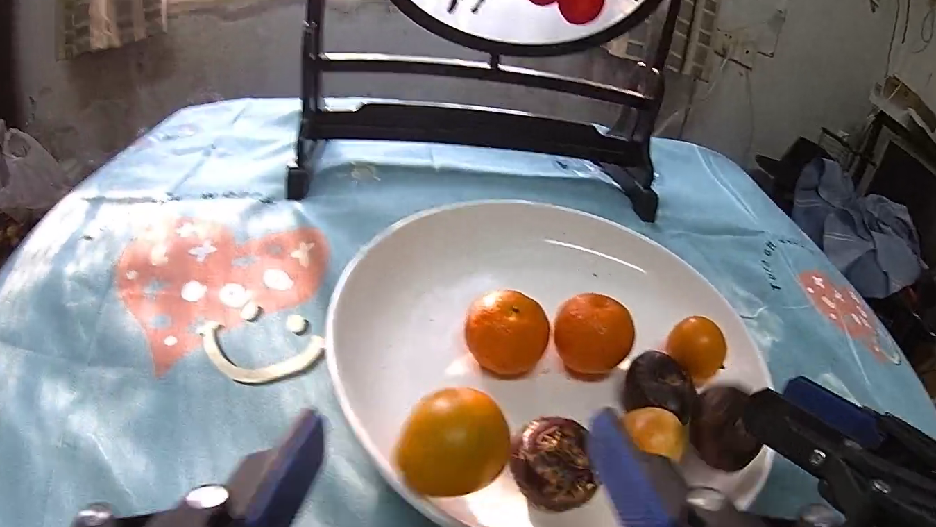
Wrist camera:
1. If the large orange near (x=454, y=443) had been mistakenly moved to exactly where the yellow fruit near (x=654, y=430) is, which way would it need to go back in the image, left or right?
Left.
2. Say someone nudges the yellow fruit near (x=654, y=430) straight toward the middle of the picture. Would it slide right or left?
Left.
